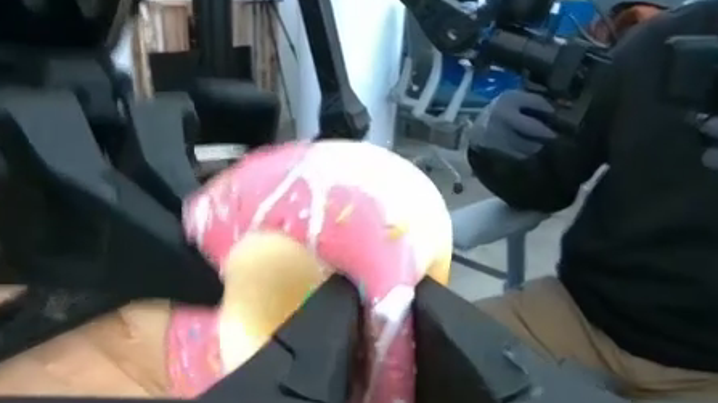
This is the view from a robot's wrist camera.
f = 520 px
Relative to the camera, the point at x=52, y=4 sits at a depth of 16.2 centimeters.
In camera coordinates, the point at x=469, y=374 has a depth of 6.8 centimeters.
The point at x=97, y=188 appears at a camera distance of 14.1 centimeters.
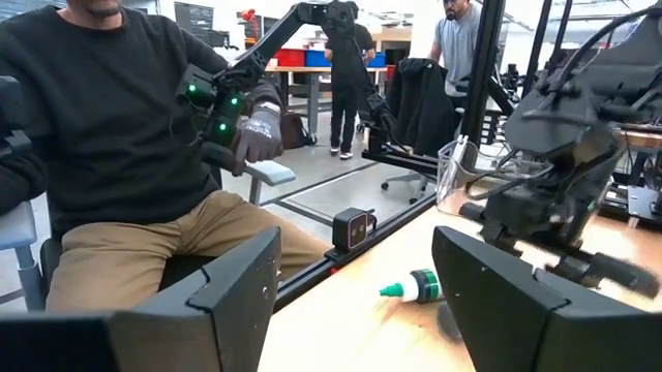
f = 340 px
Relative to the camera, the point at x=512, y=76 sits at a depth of 226.9 centimeters.
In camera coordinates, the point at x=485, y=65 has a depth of 68.3 centimeters.
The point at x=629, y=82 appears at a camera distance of 28.3 centimeters.
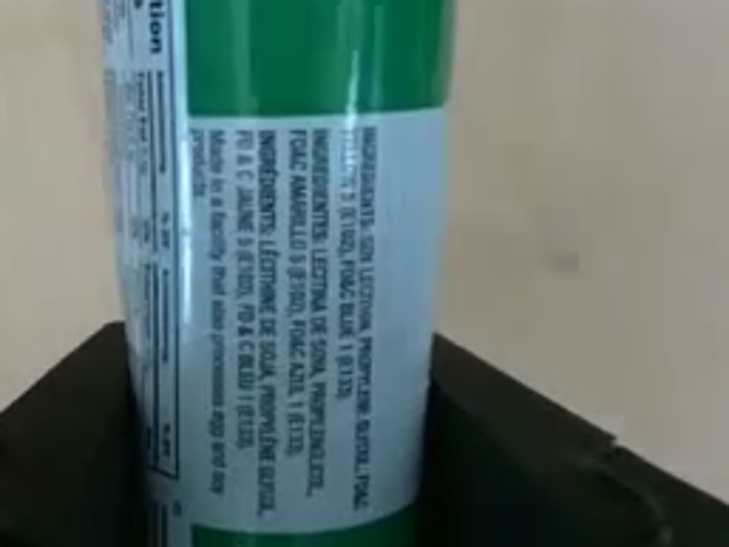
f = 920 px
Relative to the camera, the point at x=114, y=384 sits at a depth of 8.4 centimeters.
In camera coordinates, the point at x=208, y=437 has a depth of 7.9 centimeters.
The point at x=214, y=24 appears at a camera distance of 7.0 centimeters.
